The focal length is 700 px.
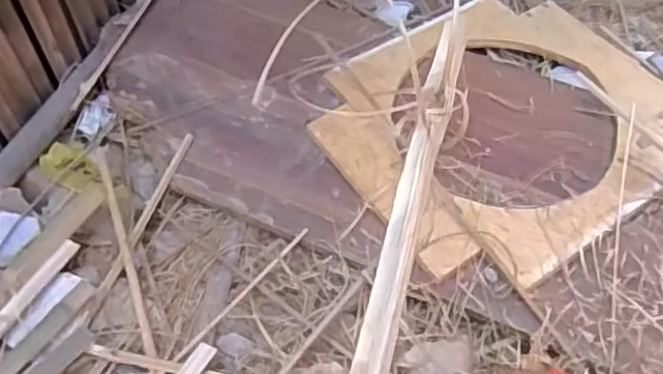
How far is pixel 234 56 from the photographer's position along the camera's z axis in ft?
3.70

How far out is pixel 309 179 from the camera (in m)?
0.99

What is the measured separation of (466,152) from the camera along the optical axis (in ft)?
3.17

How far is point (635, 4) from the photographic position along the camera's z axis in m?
1.16

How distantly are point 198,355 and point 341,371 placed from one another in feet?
0.54

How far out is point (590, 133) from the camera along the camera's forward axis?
989mm

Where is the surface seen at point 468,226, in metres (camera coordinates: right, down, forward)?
(0.175, 0.048, 0.877)

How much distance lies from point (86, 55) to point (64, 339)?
484 millimetres

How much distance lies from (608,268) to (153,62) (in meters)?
0.74

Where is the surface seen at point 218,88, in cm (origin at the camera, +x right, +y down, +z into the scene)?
(-17.4, -15.7, 110.2)

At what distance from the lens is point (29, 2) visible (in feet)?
3.26

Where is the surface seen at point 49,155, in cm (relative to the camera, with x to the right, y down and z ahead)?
(-40.6, -4.9, 104.9)

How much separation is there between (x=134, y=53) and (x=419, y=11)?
0.48 m

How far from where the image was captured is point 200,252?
957 mm

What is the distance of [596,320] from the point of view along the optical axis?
0.81 metres

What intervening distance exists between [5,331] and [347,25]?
0.67 m

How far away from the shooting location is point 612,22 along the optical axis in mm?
1150

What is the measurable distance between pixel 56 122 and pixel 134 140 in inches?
4.84
